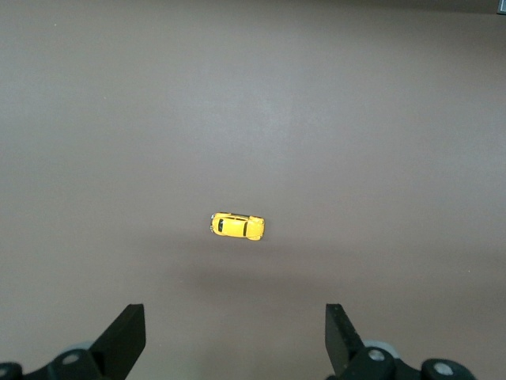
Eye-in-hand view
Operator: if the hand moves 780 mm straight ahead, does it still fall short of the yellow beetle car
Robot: No.
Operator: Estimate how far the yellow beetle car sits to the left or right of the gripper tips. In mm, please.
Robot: 49 mm to the left.
